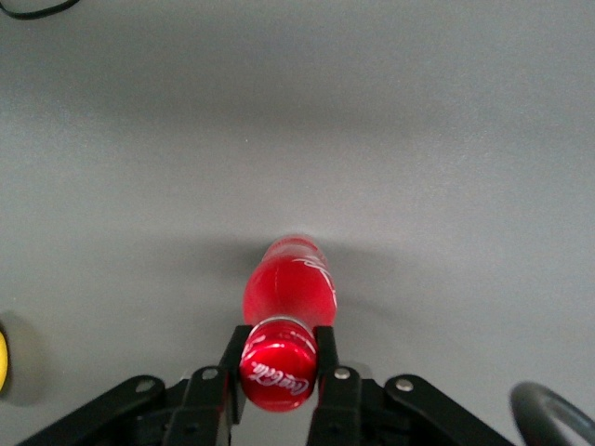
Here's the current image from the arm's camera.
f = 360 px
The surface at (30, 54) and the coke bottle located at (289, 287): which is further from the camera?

That would be the surface at (30, 54).

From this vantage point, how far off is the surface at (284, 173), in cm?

It's about 29.1cm away.

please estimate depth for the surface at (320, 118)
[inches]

Approximately 11.3in.

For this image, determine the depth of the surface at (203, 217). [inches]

The depth is 11.8in.

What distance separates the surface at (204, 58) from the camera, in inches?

It's 11.3in away.

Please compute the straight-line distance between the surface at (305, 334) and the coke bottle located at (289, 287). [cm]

~4.3cm

